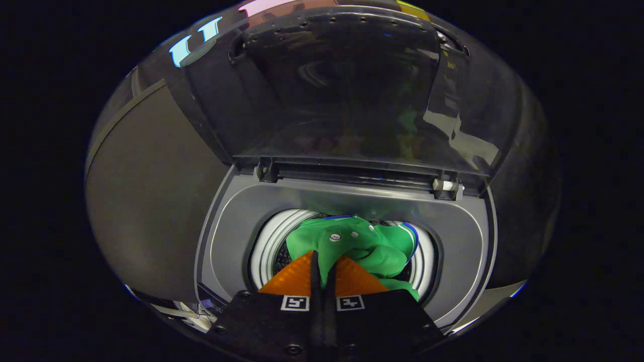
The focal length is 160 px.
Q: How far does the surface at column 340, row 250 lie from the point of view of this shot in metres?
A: 0.138 meters
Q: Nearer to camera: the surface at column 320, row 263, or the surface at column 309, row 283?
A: The surface at column 309, row 283
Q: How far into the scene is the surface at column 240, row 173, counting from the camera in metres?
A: 0.270 meters
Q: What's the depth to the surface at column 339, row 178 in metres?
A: 0.218 meters
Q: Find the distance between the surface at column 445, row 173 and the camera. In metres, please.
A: 0.178 meters
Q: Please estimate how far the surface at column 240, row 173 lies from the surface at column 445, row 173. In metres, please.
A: 0.334 meters
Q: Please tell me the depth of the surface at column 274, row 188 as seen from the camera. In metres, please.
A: 0.226 meters
